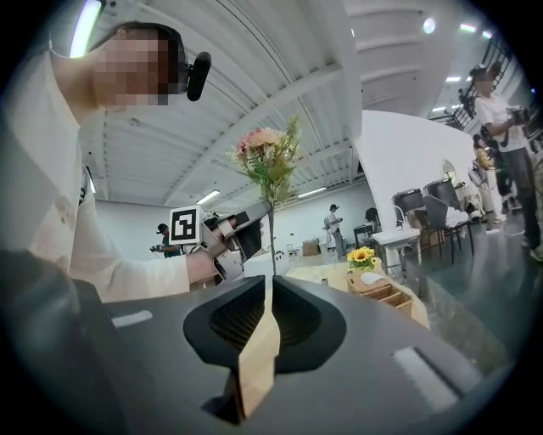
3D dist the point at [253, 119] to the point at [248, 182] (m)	2.50
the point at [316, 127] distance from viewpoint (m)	2.11
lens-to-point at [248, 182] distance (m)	4.01
